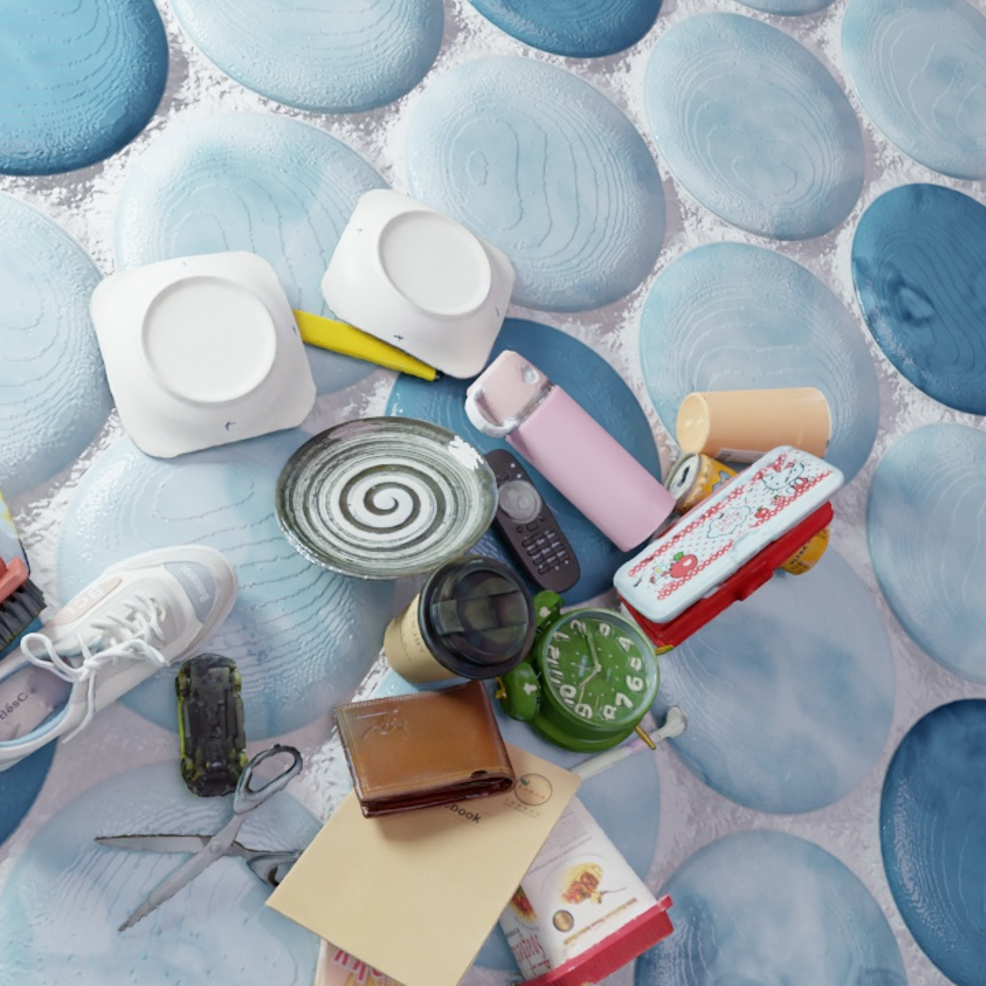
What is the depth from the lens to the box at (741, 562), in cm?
105.3
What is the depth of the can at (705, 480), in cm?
113.6
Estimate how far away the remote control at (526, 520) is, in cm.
107.6
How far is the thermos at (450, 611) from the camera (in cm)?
95.8
